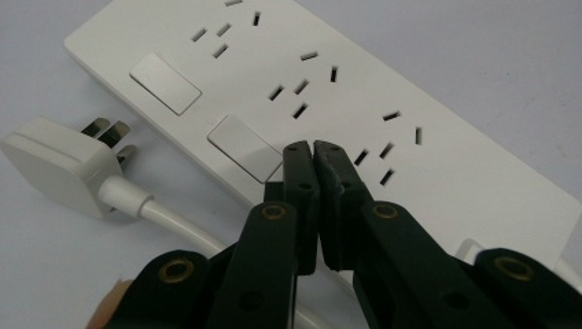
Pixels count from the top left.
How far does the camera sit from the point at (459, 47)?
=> around 16.3 centimeters
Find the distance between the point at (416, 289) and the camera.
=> around 5.1 centimeters
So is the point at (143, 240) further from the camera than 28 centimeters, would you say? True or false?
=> false
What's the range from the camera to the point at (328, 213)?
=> around 8.5 centimeters
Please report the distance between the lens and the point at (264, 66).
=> around 12.7 centimeters
